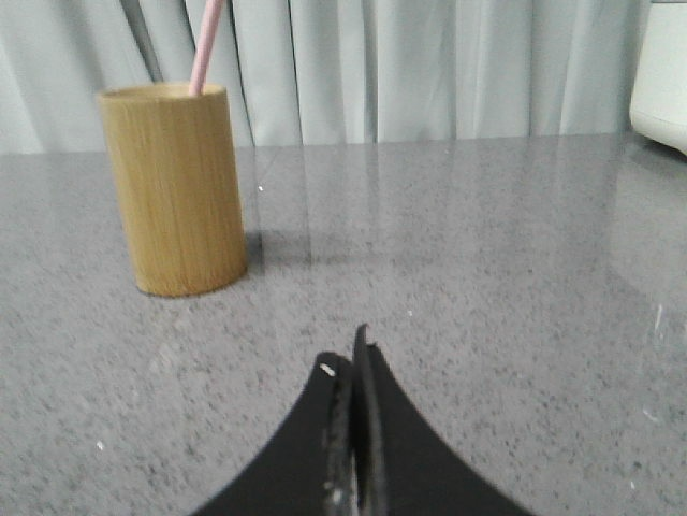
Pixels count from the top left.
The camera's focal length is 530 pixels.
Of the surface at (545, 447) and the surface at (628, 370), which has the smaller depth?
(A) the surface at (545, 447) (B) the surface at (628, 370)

A

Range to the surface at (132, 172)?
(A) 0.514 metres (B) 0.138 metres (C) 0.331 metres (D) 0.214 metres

C

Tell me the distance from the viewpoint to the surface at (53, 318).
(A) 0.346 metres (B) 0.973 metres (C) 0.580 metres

A

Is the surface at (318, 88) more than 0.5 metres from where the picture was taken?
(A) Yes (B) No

A

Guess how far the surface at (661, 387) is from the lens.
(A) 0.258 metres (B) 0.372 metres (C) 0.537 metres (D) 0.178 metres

A

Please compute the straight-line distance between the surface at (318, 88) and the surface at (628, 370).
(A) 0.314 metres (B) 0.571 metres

B

